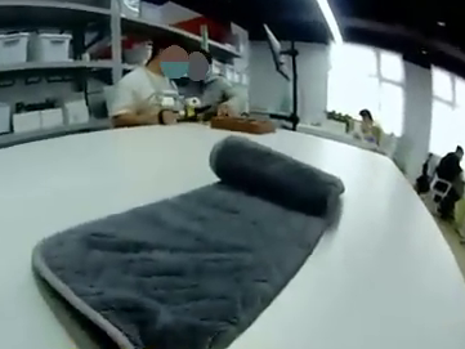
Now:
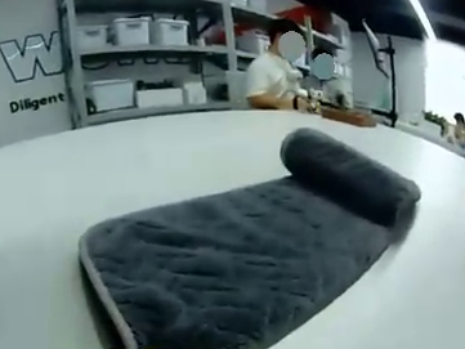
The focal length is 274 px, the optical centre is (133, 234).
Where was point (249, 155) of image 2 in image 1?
[63, 211]
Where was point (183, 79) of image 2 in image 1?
[65, 98]
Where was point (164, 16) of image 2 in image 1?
[49, 30]
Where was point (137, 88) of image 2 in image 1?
[15, 111]
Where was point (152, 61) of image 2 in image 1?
[34, 80]
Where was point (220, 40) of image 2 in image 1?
[106, 54]
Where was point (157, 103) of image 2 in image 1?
[34, 126]
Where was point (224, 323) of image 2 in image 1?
moved
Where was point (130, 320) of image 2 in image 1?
moved
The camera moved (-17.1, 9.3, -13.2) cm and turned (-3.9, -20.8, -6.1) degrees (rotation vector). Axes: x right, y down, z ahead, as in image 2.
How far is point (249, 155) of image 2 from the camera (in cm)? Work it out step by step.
Match in image 1: (63, 211)
Lens distortion: too large to triangulate
Depth by eye ≈ 44.8 cm
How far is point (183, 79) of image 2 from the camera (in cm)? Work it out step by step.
Match in image 1: (65, 98)
Lens distortion: too large to triangulate
Depth by eye ≈ 272.2 cm
